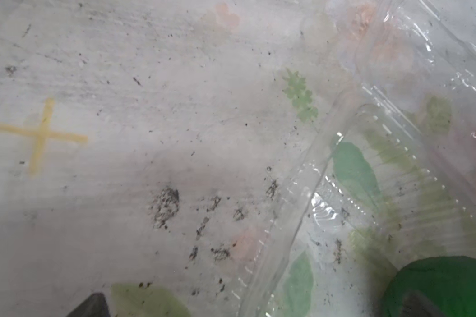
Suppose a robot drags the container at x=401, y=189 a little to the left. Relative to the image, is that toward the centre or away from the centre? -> toward the centre
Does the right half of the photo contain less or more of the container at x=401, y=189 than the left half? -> more
